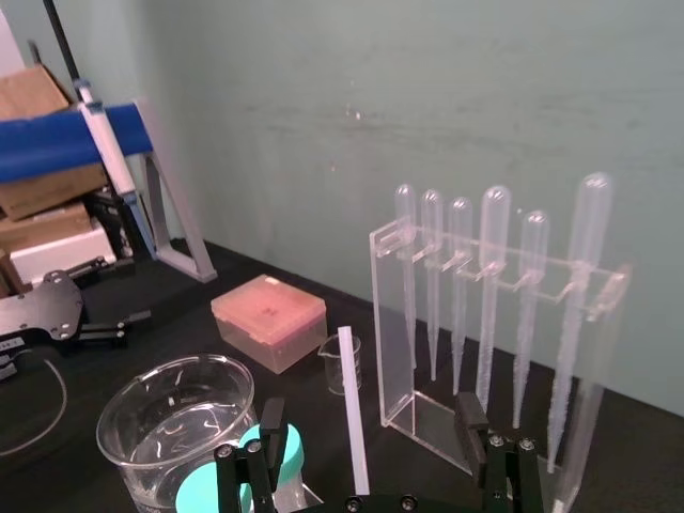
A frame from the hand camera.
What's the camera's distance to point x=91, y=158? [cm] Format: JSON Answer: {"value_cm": 54.8}
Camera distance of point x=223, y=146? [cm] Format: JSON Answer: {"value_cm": 113.4}
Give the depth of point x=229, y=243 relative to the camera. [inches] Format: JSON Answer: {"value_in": 52.3}
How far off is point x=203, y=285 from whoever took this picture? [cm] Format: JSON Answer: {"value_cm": 64.9}
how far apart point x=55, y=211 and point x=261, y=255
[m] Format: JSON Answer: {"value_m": 0.910}
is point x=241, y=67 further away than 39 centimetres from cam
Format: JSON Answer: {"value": true}
